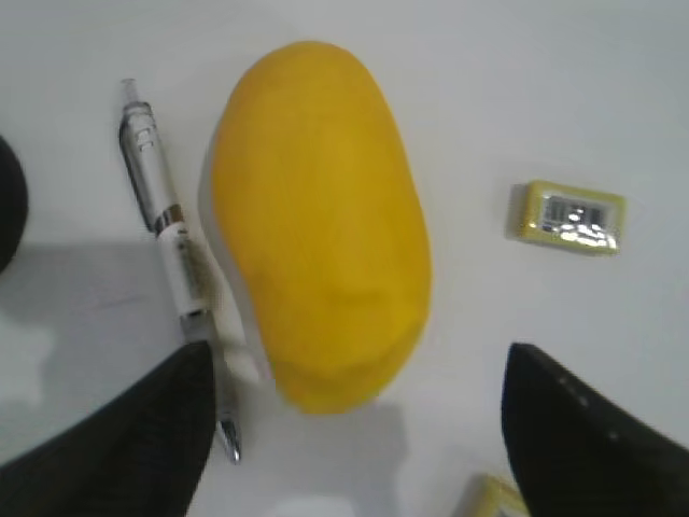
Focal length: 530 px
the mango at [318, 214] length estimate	11.7 centimeters
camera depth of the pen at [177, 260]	19.2 centimeters
